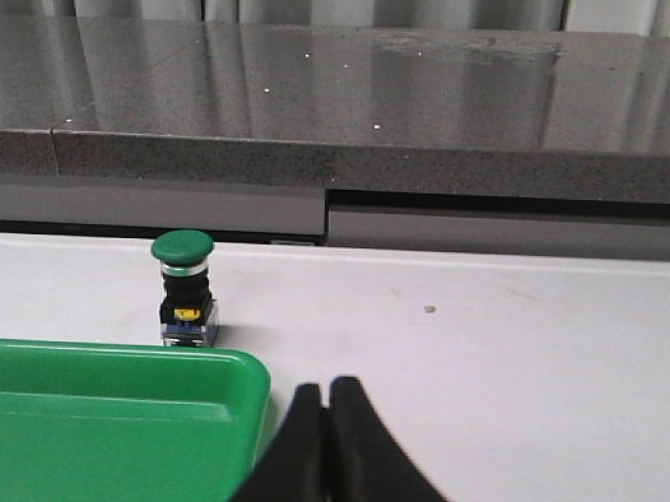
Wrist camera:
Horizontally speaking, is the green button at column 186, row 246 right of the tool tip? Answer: Nope
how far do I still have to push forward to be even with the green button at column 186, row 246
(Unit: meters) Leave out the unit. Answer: 0.27
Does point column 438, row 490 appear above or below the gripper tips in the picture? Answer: Below
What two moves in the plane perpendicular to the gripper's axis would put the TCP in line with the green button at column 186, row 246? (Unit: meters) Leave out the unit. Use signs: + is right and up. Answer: [-0.09, -0.06]
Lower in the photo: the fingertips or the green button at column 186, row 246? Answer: The fingertips
